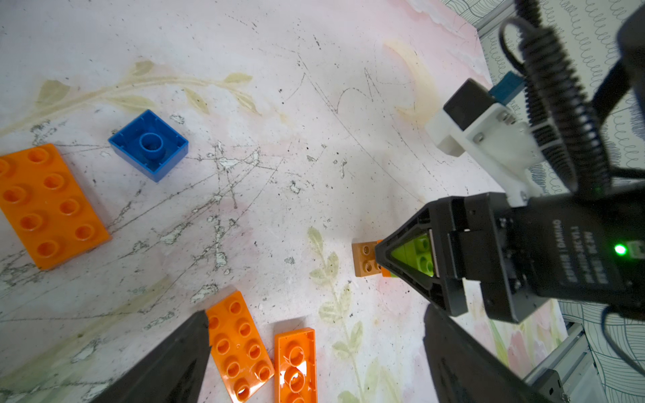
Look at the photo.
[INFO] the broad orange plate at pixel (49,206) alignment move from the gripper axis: left by 6.0 in, up by 1.0 in
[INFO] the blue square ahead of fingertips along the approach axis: 3.6 in
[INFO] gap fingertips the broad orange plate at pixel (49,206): 6.4 in
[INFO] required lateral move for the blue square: left
